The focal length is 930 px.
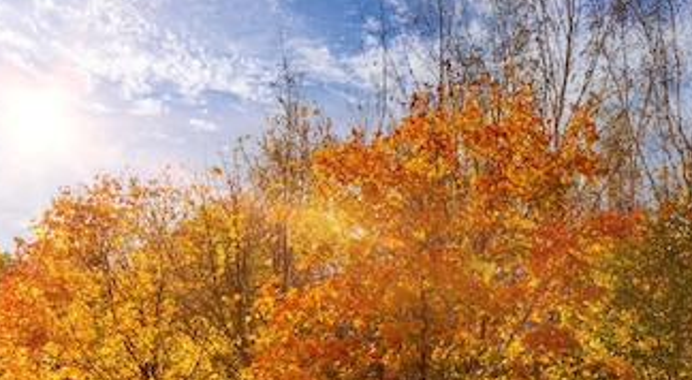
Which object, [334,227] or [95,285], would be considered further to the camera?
[95,285]

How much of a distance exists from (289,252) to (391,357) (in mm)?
9800

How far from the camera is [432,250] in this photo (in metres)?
24.3

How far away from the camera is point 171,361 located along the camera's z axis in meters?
29.8

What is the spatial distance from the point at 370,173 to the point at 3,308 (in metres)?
18.4

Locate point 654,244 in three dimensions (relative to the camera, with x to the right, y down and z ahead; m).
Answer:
(7.93, 1.40, 23.49)

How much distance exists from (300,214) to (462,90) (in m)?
8.18

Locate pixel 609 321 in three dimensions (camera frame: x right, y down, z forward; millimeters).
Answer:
(6891, 3426, 23814)

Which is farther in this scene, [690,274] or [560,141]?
[560,141]

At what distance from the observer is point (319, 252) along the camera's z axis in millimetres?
25455

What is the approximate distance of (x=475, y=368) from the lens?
1012 inches

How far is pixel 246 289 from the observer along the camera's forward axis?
30858 mm

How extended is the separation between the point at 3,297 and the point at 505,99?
2081cm

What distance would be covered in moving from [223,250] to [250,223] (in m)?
2.11

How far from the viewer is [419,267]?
24.0 m

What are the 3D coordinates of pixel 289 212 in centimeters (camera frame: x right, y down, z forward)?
(-165, 67, 2734)

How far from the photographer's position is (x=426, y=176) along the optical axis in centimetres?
2465

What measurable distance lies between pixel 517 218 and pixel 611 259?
269cm

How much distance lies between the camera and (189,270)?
100 ft

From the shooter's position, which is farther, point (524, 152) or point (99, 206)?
point (99, 206)

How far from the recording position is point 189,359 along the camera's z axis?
29.9 meters
